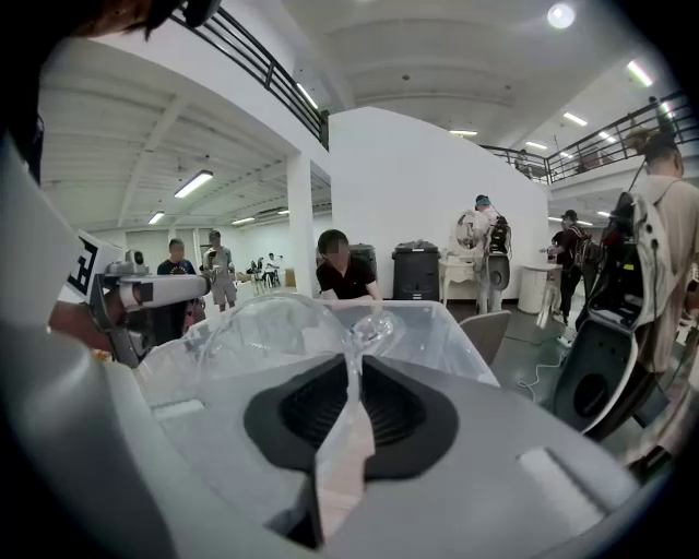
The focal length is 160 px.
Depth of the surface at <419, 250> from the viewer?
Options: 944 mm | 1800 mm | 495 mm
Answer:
1800 mm
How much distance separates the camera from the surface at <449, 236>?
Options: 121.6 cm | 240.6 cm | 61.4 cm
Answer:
240.6 cm
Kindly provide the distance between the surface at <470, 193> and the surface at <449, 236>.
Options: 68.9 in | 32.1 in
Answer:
32.1 in
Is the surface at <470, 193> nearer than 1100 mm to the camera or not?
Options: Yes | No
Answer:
No
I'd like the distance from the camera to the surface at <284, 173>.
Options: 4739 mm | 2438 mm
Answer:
2438 mm
